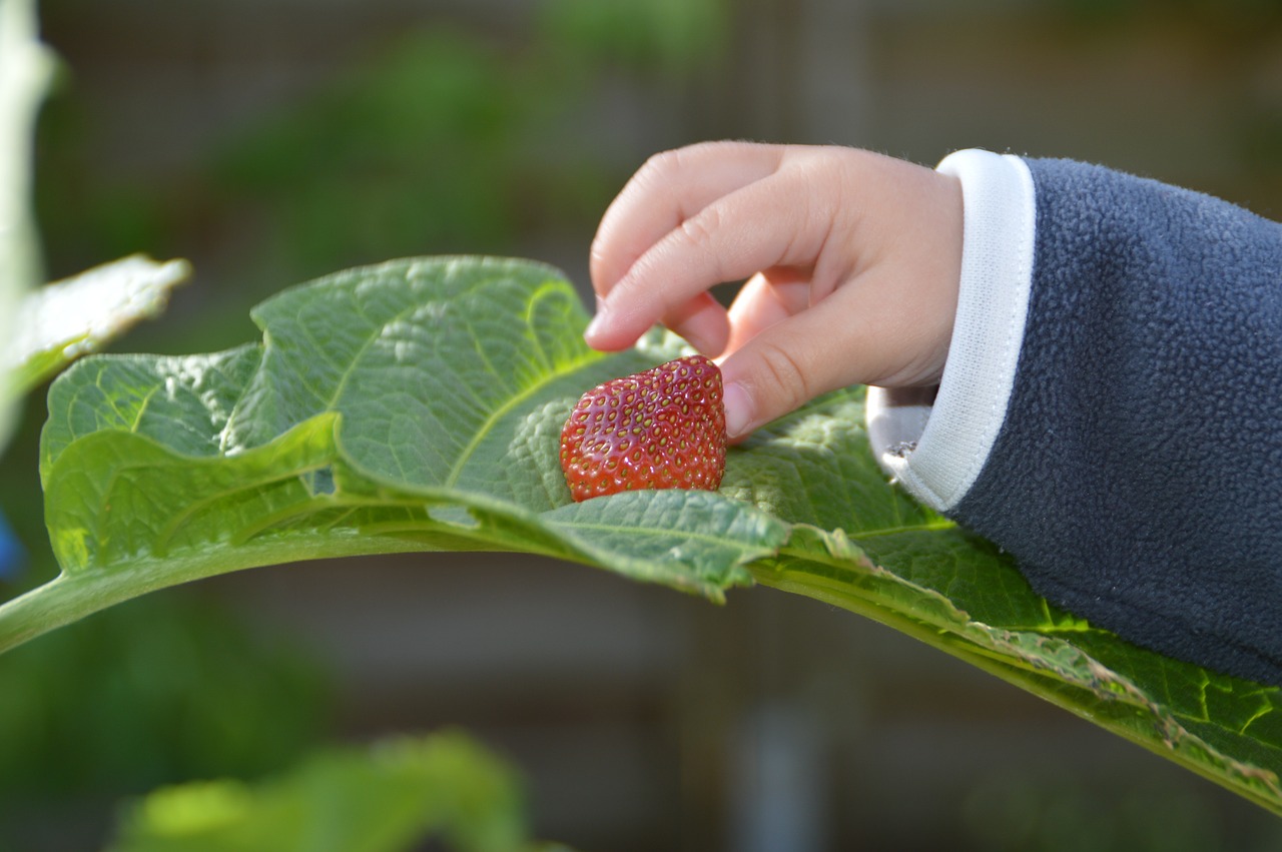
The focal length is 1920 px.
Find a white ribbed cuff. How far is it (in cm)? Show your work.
Location: (976, 343)
Opposite edges: (924, 503), (1015, 156)
Size in the image = √((1015 - 924)² + (503 - 156)²) = 359 px
Actual size ≈ 7.2 cm
Depth = focal length × actual size / size in the image = 1920 × 7.2 / 359 = 38.5 cm
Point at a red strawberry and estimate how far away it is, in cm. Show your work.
Location: (648, 432)
Opposite edges: (562, 466), (721, 403)
Size in the image = √((721 - 562)² + (466 - 403)²) = 171 px
Actual size ≈ 3.4 cm
Depth = focal length × actual size / size in the image = 1920 × 3.4 / 171 = 38.2 cm
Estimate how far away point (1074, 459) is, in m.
0.388
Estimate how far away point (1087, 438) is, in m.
0.390
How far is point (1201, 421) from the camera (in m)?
0.387
